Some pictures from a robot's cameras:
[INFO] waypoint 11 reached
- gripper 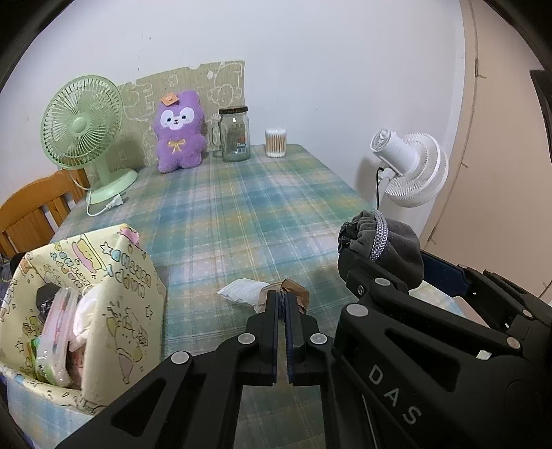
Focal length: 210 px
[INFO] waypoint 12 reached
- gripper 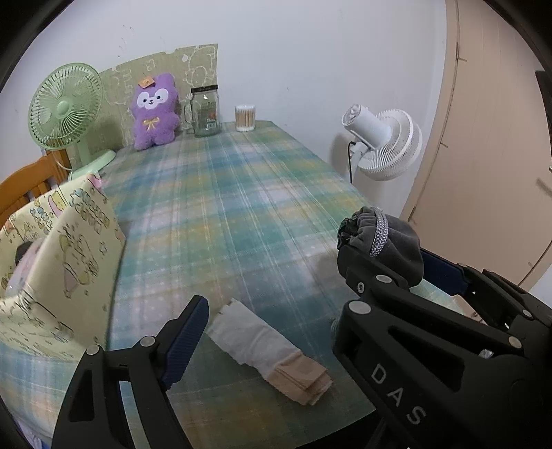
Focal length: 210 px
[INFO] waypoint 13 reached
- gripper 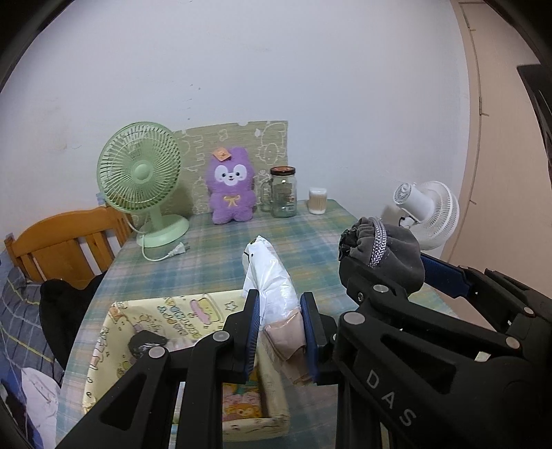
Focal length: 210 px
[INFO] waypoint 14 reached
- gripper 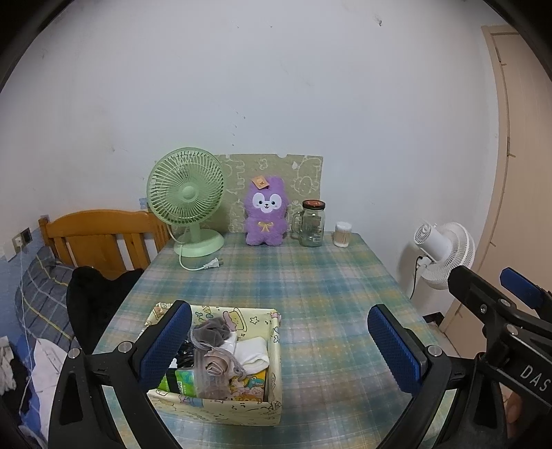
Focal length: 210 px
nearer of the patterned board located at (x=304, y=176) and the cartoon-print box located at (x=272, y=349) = cartoon-print box
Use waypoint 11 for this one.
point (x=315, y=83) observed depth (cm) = 51.5
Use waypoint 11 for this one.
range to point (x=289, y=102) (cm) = 54.2
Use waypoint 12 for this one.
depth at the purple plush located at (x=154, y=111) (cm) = 40.0
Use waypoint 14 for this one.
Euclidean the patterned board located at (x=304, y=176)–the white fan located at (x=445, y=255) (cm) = 62.7
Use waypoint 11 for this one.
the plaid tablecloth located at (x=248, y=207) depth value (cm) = 34.4
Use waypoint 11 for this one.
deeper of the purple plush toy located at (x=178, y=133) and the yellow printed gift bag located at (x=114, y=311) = purple plush toy
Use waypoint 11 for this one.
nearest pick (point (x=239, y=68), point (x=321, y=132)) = point (x=239, y=68)
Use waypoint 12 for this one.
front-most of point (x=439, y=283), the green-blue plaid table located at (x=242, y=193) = point (x=439, y=283)
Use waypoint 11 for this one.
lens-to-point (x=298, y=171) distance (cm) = 45.6
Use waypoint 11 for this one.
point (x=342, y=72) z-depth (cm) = 50.0
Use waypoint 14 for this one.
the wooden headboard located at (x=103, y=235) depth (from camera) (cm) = 69.5
